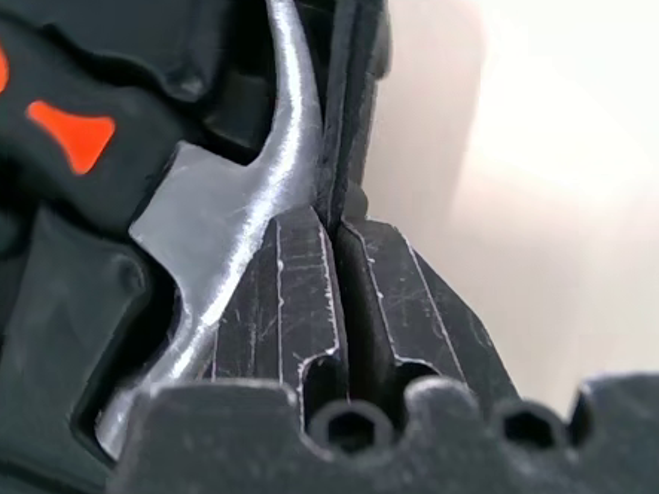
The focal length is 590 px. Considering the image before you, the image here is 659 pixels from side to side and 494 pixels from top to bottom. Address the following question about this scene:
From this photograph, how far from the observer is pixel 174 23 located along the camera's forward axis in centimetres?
11.8

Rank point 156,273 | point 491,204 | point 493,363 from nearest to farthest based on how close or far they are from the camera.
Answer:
point 493,363 → point 156,273 → point 491,204

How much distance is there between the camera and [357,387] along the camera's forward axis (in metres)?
0.072

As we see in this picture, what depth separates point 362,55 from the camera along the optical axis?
106mm

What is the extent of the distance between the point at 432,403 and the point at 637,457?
1.6 cm

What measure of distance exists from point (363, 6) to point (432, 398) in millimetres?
78

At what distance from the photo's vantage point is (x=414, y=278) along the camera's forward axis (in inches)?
3.02

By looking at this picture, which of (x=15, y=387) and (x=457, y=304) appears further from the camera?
(x=15, y=387)

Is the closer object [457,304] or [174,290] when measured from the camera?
[457,304]

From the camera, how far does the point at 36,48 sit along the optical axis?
0.398ft

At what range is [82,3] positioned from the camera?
0.123 metres

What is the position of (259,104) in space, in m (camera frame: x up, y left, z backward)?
(0.030, 0.015, -0.123)

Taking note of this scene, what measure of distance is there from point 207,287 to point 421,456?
0.068 meters

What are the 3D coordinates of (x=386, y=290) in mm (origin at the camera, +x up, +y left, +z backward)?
(-5, -7, -73)

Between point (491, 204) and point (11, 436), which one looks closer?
point (11, 436)

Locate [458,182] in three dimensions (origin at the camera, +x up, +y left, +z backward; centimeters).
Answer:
(1.7, -3.2, -15.0)

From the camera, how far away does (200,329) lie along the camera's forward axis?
0.110 meters

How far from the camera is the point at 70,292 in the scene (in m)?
0.117

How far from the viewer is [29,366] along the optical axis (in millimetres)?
118

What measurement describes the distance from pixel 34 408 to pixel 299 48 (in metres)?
0.090

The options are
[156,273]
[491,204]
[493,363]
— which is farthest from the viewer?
[491,204]

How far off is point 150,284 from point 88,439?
0.109 ft

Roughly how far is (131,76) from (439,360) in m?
0.091
